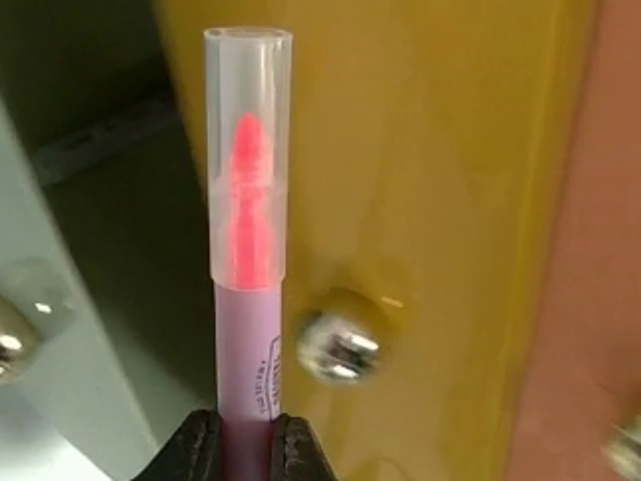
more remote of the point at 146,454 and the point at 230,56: the point at 146,454
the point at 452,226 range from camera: 16.0 cm
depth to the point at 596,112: 12.9 cm
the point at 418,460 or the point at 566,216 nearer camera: the point at 566,216
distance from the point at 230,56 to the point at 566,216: 6.7 cm
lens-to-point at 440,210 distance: 15.8 cm
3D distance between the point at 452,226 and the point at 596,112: 3.9 cm
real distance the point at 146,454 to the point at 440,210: 11.6 cm
